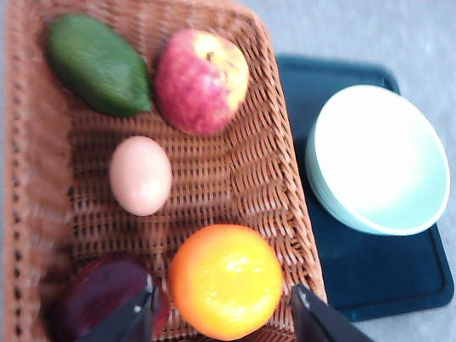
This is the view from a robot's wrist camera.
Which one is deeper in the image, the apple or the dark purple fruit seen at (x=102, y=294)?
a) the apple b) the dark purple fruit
a
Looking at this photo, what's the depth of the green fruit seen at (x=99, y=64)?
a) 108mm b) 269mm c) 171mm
b
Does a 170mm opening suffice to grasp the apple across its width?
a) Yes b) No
a
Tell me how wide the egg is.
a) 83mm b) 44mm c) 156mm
b
